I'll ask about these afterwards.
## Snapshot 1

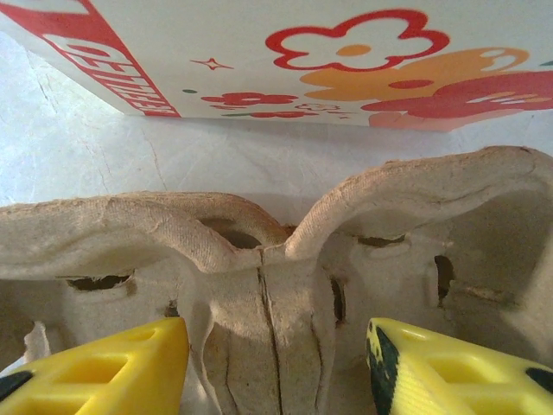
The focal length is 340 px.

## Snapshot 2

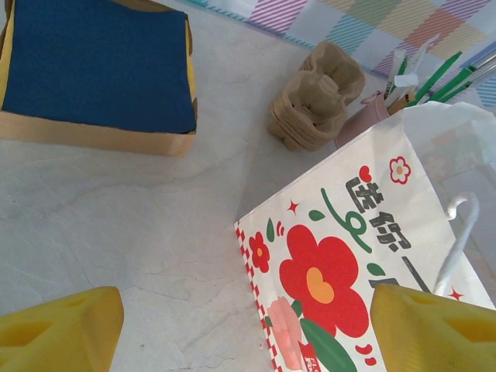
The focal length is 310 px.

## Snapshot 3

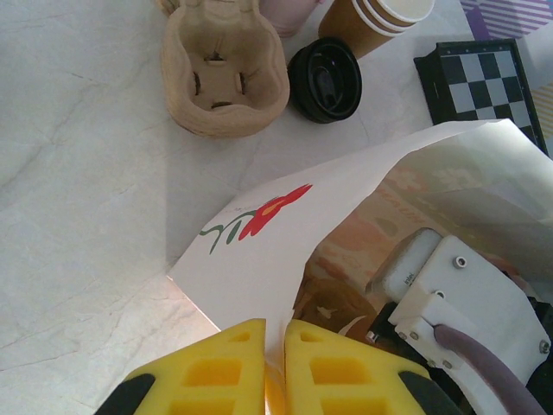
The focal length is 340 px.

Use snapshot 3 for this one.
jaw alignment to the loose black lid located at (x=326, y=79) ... right: 63 millimetres and up: 34 millimetres
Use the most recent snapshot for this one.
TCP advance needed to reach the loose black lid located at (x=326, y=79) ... 351 millimetres
